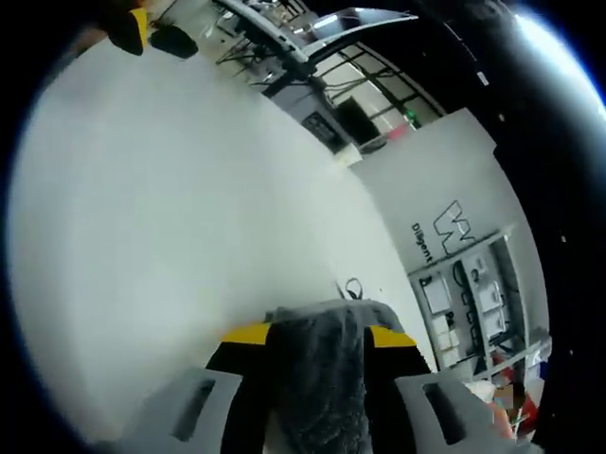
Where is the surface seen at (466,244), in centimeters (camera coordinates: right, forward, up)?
(195.7, 200.3, -11.3)

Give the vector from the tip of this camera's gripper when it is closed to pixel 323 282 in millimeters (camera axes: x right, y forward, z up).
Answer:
(2, 109, -1)

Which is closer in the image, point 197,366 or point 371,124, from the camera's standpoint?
point 197,366

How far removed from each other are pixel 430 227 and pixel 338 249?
8.017 ft

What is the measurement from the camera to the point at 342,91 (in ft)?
11.198

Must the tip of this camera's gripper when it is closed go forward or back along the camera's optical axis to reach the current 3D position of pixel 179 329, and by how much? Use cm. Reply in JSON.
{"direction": "back", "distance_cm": 4.3}

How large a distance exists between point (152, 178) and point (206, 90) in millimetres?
196

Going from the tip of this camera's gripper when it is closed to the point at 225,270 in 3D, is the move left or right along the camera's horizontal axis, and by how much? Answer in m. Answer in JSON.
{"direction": "left", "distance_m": 0.073}

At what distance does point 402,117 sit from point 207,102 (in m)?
3.658

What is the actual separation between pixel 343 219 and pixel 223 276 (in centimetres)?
31.2

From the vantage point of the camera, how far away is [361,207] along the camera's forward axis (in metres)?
0.618

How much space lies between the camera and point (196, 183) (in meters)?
0.141

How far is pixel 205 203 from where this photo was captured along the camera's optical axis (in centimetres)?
14.2

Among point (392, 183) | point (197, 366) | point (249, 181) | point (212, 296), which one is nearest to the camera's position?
point (197, 366)

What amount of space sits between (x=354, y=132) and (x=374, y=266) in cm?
313.8

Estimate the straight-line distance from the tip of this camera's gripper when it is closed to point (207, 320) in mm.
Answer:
79

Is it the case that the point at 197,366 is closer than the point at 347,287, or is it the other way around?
the point at 197,366

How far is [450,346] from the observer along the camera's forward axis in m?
1.702

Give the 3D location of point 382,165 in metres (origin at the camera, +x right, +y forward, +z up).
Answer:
(0.931, 2.454, 0.945)

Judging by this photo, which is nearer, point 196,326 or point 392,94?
point 196,326

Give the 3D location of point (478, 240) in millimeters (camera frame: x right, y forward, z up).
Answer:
(2125, 1916, -65)

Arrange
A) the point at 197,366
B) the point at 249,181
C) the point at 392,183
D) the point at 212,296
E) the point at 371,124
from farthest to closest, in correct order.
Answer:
1. the point at 371,124
2. the point at 392,183
3. the point at 249,181
4. the point at 212,296
5. the point at 197,366

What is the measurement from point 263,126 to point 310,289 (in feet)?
0.894

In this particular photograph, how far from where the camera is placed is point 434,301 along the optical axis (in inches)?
74.26

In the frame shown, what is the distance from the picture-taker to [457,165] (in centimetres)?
200.5

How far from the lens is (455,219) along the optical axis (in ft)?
6.861

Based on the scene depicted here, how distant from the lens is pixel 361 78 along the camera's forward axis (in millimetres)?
3213
